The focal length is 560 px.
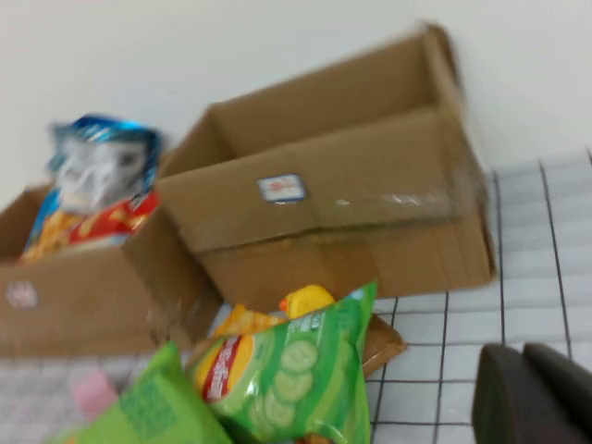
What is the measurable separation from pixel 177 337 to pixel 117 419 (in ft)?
0.56

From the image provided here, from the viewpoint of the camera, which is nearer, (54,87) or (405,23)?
(405,23)

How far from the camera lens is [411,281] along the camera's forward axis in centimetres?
53.0

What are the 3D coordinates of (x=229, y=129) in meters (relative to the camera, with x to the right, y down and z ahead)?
(-0.076, -0.124, 0.660)

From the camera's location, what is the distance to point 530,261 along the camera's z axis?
1.732ft

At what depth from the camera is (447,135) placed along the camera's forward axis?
419 mm

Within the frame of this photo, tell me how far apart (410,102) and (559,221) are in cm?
19.2

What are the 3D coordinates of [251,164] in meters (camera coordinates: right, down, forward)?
(-0.037, -0.059, 0.476)

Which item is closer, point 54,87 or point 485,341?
point 485,341

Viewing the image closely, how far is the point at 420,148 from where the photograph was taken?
1.406 feet

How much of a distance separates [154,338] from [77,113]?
0.32 metres

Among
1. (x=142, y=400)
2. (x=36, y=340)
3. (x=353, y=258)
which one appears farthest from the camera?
(x=36, y=340)

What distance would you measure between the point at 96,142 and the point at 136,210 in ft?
0.29

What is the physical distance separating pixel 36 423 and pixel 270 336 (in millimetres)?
307

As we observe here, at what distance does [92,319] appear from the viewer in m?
0.59

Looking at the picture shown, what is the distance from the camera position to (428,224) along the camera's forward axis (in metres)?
0.48

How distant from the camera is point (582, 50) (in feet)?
1.82

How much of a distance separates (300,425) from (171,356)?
123mm

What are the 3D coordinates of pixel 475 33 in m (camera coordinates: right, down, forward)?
(0.182, -0.201, 0.567)

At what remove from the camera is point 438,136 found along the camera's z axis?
0.42 m

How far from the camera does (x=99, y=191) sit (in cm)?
65.7

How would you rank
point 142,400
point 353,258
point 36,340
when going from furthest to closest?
point 36,340 > point 353,258 > point 142,400

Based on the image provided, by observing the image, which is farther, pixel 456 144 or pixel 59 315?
pixel 59 315
